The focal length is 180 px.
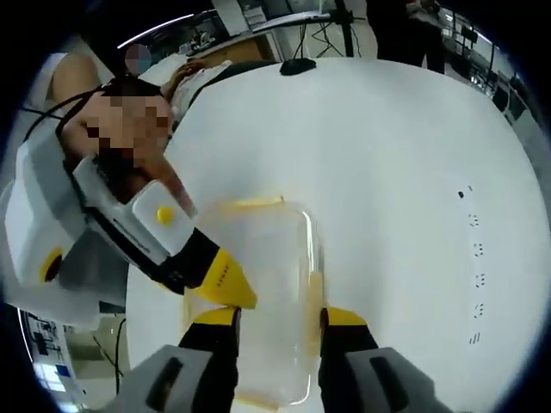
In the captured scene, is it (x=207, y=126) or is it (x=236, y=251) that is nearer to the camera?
(x=236, y=251)

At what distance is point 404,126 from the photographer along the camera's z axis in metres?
0.216

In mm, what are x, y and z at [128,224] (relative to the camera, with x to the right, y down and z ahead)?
(-65, 2, 60)

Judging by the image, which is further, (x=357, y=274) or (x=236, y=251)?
(x=236, y=251)

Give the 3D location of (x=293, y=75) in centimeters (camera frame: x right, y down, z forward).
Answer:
(4.1, -36.5, 35.2)

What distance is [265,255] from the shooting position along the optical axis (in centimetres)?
21.0

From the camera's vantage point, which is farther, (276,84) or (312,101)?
(276,84)

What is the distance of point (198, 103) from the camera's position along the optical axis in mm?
435

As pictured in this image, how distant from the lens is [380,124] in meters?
0.230

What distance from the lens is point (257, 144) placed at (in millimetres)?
280

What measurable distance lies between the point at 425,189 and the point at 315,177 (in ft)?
0.507

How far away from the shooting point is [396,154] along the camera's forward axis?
0.205m

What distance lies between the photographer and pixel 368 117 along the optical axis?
24.2 cm

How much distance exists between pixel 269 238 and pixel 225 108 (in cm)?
34.4

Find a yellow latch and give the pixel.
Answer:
(314,288)

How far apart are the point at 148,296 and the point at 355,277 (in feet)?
1.069

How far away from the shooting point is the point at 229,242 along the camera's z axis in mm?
230

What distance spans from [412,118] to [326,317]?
343 millimetres
